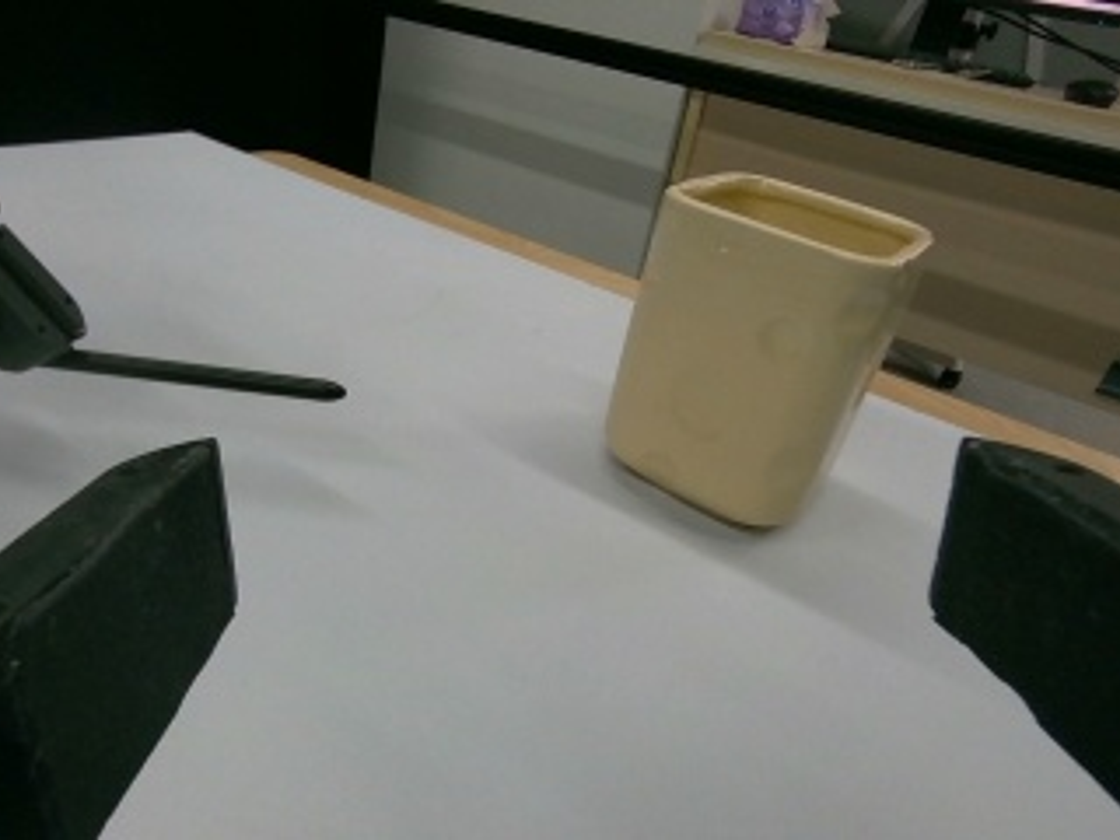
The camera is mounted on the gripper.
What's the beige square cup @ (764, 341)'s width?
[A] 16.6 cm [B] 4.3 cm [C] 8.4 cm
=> C
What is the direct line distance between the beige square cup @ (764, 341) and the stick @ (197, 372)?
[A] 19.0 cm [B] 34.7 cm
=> A
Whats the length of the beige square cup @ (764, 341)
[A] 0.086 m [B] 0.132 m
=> B
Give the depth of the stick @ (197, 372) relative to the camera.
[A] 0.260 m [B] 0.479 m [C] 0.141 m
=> A
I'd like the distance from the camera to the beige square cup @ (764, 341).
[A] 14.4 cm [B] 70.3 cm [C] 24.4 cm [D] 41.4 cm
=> C
